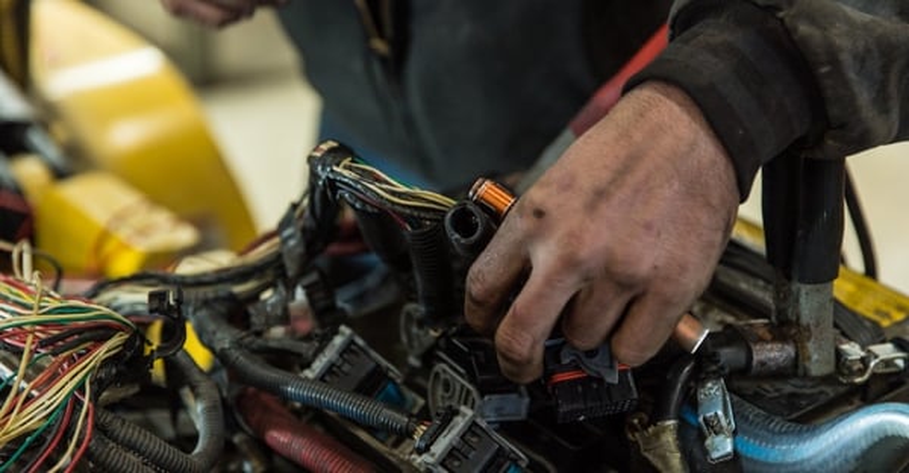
**If you measured from the camera, would the black connector seen at (358, 370) or the yellow machine part seen at (103, 225) be closer?**
The black connector is nearer the lens.

**If you measured from the camera, would the spot at pixel (62, 375) or the black wire seen at (191, 278) be closer?**
The spot at pixel (62, 375) is nearer the lens.

**If you measured from the camera, would the bundle of wires seen at (387, 194) or the spot at pixel (737, 270) be closer?**
The bundle of wires seen at (387, 194) is nearer the lens.

**Between the yellow machine part seen at (103, 225) and the protective wire sleeve seen at (288, 381), what's the distance?**
~0.317 m

